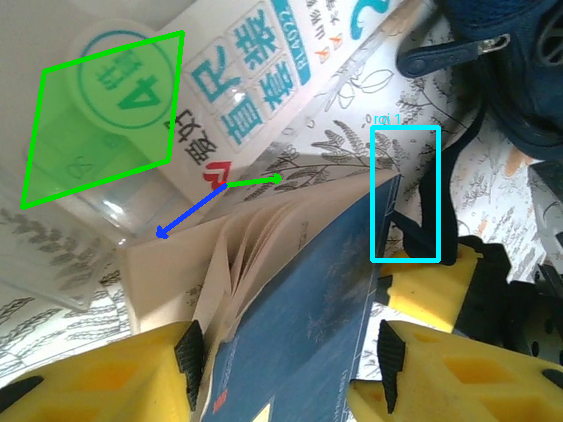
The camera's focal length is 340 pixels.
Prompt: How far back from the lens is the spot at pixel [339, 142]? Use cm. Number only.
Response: 14.2

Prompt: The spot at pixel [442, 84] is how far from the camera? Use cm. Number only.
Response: 17.5

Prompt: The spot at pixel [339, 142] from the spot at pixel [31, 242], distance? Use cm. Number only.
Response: 11.0

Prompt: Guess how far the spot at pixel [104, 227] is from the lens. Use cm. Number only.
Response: 9.4

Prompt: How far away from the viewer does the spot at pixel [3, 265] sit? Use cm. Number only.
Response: 8.2

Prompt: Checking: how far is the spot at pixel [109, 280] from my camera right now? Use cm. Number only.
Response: 10.1

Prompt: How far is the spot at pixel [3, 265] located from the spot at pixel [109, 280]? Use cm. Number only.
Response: 2.6

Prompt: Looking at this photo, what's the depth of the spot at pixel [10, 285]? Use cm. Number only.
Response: 8.5

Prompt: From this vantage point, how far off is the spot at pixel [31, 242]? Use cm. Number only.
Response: 8.4

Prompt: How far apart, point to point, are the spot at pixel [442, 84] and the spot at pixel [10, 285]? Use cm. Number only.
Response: 19.4

